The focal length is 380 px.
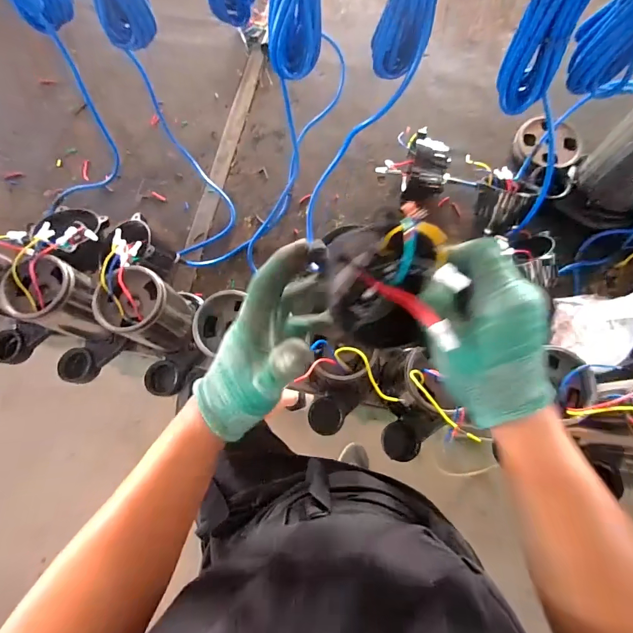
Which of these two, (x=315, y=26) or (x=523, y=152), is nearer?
(x=315, y=26)

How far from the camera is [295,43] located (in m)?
0.40

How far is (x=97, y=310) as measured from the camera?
49.1 centimetres

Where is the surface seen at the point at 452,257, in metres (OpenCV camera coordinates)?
(0.101, -0.045, 0.278)

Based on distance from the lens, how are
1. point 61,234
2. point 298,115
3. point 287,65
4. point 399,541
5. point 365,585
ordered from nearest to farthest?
point 365,585 → point 399,541 → point 287,65 → point 61,234 → point 298,115

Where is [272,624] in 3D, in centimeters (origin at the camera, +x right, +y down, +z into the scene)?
(-2.8, 19.2, 25.3)

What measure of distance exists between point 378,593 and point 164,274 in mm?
479

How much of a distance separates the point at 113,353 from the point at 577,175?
33.37 inches

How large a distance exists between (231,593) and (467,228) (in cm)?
64.8

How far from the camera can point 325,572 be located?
0.31 m

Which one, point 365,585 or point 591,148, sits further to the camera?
point 591,148

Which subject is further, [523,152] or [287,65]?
[523,152]

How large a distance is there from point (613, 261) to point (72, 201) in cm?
97.5

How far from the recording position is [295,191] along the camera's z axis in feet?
2.30

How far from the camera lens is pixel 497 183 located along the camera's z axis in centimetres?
62.9

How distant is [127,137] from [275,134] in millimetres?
305

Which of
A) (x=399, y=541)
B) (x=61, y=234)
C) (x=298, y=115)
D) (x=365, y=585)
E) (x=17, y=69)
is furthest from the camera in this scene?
(x=17, y=69)

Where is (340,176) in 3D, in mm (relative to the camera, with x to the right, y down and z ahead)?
(45, -267, 696)

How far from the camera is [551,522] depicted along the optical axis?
0.29 m

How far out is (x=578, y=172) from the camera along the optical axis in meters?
0.65

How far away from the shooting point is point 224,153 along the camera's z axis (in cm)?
74.4

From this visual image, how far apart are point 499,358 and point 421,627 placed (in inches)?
6.92

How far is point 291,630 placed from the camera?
0.25 metres
